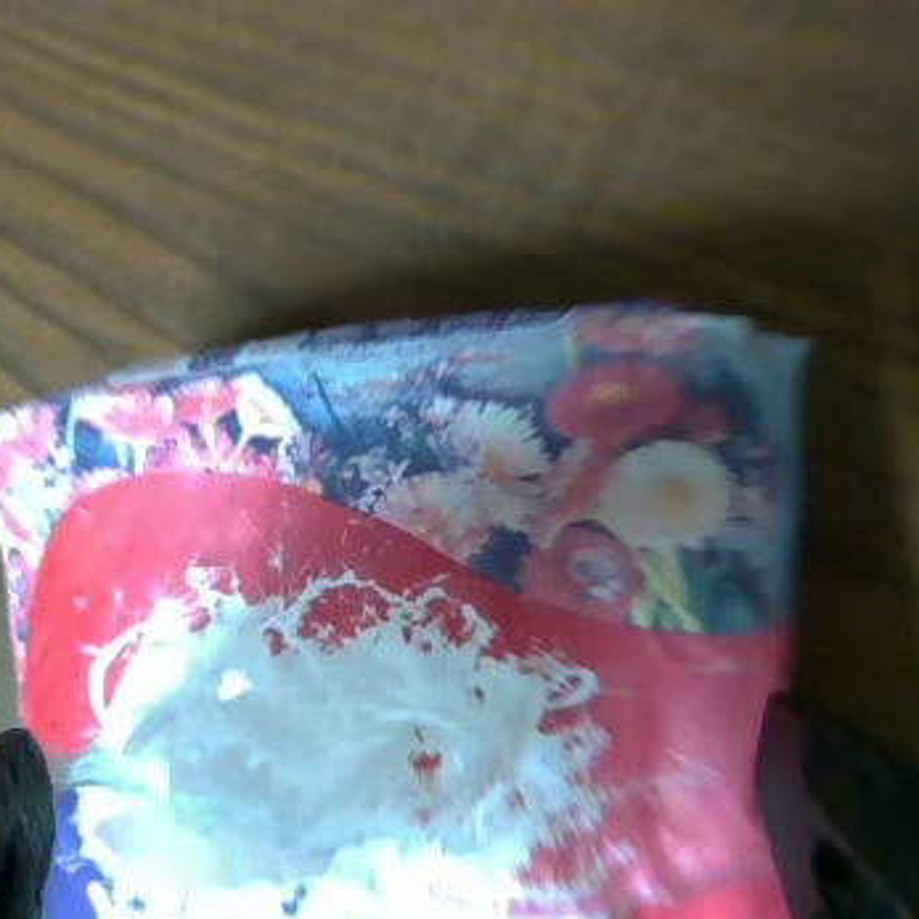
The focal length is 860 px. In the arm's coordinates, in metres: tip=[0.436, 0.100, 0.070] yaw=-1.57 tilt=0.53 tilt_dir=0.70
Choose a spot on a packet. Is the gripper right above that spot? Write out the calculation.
Packet: pixel (387, 610)
Going straight down, the gripper lands at: (412, 752)
Error right in the image: about -0.004 m
Error up in the image: about 0.017 m
Image right, in the arm's axes = (cos(yaw), sin(yaw)) = (cos(-1.57), sin(-1.57)) = (0.001, -1.000)
Image up, in the arm's axes = (-sin(yaw), cos(yaw)) = (1.000, 0.001)
Move = error right * image right + error up * image up = -0.004 * (0.001, -1.000) + 0.017 * (1.000, 0.001) = (0.017, 0.004) m
New position = tip + move = (0.436, 0.100) + (0.017, 0.004) = (0.453, 0.104) m
Length of the move = sqrt(0.017^2 + 0.004^2) = 0.017 m
Lined up (within 0.02 m)? 0.017 < 0.02, so yes
